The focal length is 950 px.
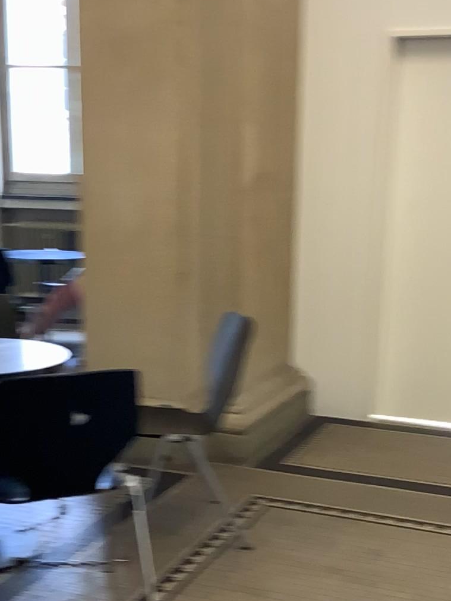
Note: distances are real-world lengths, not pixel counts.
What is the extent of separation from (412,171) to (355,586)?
253cm

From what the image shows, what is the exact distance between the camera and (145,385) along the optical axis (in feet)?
14.4

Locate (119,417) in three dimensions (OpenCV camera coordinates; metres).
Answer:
(-0.31, 0.34, 2.73)

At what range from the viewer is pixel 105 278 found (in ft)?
14.6

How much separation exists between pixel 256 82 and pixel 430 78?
41.5 inches

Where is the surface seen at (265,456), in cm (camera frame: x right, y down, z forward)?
(19, 73, 438)

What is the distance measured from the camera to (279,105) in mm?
4478

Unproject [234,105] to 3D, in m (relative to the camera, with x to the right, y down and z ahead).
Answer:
(0.04, -0.86, 4.29)

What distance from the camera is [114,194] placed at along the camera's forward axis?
172 inches

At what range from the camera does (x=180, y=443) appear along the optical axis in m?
4.36

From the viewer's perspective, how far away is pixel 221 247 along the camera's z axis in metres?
4.36

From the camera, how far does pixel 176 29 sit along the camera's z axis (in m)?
4.10

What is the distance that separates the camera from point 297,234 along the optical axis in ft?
16.3

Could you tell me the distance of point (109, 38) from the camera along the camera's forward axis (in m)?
4.24
